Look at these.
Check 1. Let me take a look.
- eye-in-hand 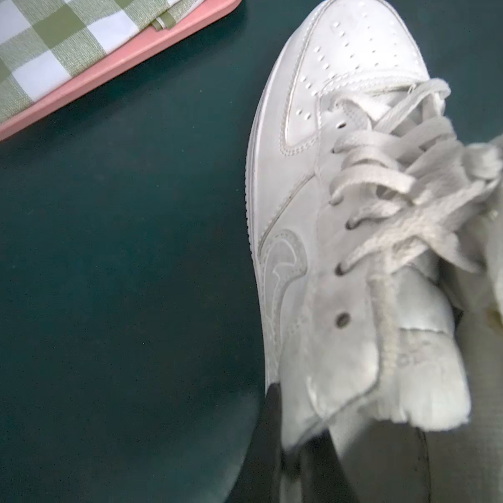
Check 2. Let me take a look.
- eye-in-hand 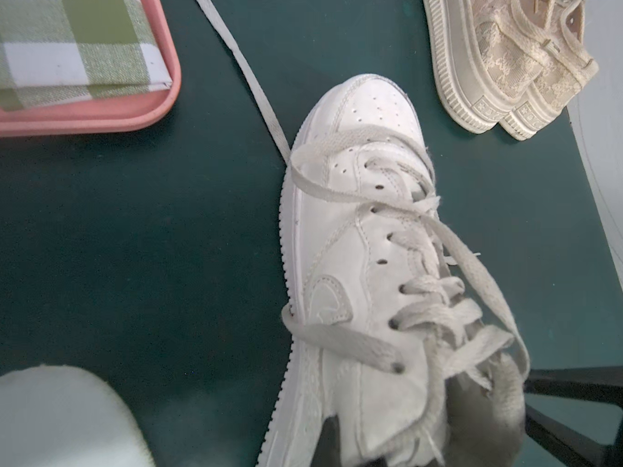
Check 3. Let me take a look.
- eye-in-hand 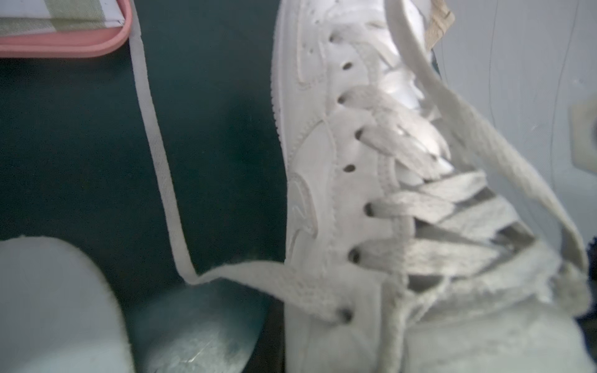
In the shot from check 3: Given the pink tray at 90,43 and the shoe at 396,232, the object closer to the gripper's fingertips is the shoe.
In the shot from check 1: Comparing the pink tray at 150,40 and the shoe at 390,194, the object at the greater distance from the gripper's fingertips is the pink tray.
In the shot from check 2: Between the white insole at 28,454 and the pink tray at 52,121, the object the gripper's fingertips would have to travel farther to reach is the pink tray.
